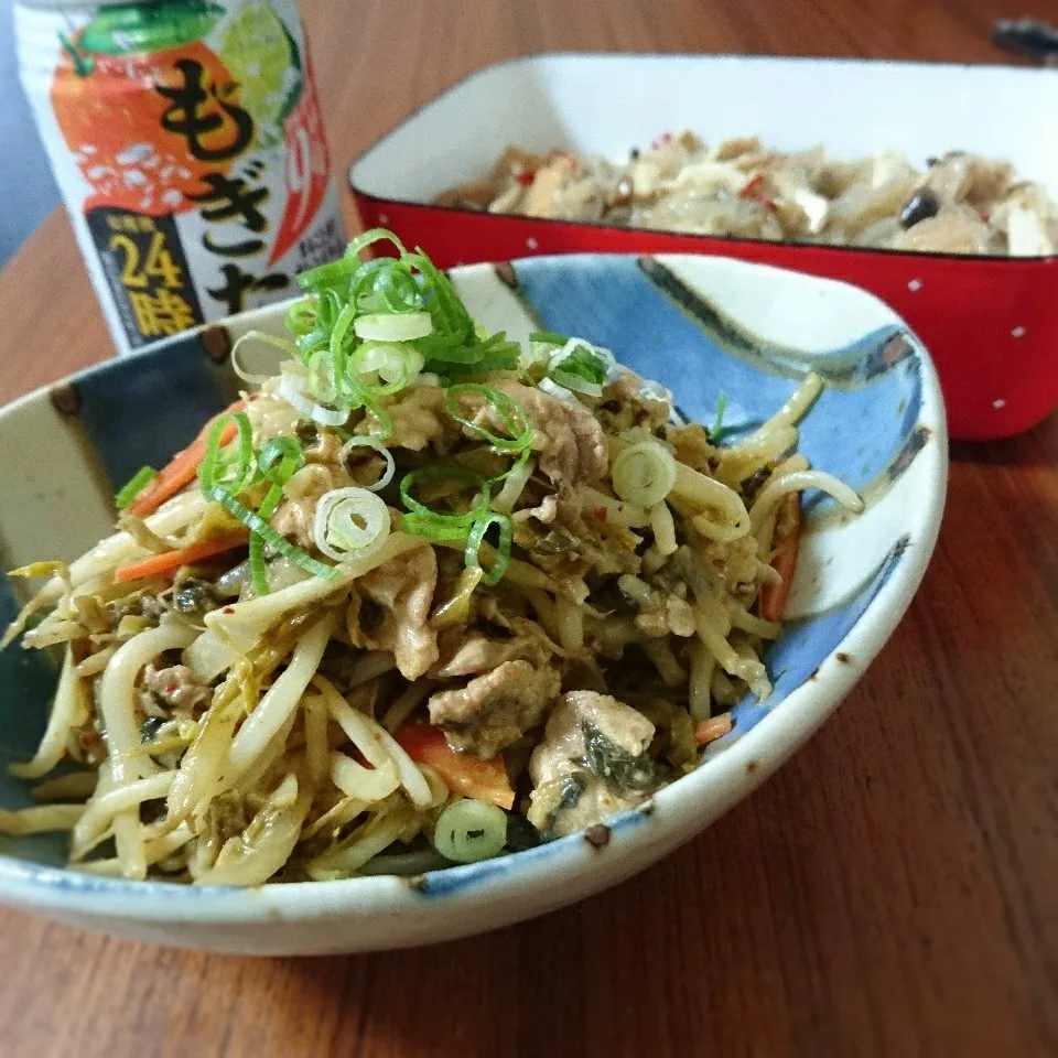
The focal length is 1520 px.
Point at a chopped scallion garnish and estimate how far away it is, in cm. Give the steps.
Pixel: (498, 411)
Edges: (449, 387), (531, 443)
Apparent size = √((531 - 449)² + (443 - 387)²) = 99 px
Physical size ≈ 1.7 cm
Distance = focal length × physical size / apparent size = 1520 × 1.7 / 99 = 26.1 cm
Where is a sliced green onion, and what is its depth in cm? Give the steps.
Pixel: (270, 533)
Edges: (209, 489), (330, 579)
Apparent size = √((330 - 209)² + (579 - 489)²) = 151 px
Physical size ≈ 2.5 cm
Distance = focal length × physical size / apparent size = 1520 × 2.5 / 151 = 25.2 cm
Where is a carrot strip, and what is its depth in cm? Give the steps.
Pixel: (180, 557)
Edges: (114, 578), (249, 536)
Apparent size = √((249 - 114)² + (578 - 536)²) = 141 px
Physical size ≈ 2.5 cm
Distance = focal length × physical size / apparent size = 1520 × 2.5 / 141 = 27.0 cm
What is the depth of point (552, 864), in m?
0.206
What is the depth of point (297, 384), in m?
0.266
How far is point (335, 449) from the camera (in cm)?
25.7
